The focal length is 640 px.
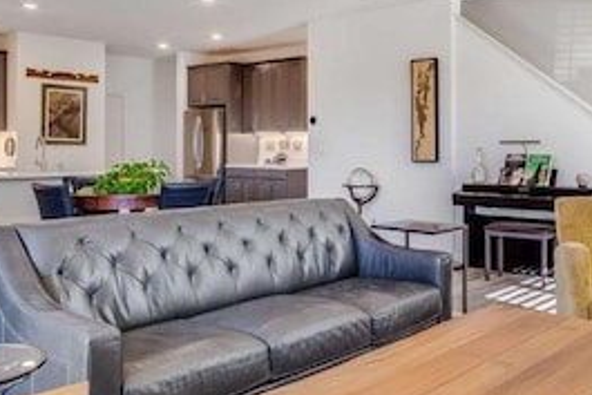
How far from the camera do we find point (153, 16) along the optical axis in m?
7.50

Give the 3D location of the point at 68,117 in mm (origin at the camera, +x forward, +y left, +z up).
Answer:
(9200, 2889, 1104)

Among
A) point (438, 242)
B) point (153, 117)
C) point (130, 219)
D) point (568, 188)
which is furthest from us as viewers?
point (153, 117)

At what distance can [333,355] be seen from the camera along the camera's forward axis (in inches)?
113

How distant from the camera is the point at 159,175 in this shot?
4.96 m

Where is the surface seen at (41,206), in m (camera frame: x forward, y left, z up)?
(5.94, 2.04, -0.04)

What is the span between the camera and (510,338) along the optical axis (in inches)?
90.2

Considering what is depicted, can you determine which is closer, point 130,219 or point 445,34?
point 130,219

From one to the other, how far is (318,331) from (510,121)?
396 centimetres

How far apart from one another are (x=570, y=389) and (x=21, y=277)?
6.52 ft

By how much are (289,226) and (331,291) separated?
45cm

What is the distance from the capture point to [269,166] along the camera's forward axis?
9.28m

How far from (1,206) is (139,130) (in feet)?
11.9

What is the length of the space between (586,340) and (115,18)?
6.80 meters

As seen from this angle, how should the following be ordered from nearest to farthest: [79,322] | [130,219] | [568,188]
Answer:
[79,322], [130,219], [568,188]

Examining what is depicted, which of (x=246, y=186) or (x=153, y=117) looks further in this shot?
(x=153, y=117)

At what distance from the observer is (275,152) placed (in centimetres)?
978

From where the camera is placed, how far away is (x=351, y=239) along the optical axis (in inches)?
152

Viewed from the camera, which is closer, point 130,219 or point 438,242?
point 130,219

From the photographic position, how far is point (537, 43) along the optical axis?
22.1 ft

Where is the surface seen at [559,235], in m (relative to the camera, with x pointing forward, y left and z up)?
(3.58, -1.56, -0.23)

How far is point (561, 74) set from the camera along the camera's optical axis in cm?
653

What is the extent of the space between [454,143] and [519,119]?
711 mm
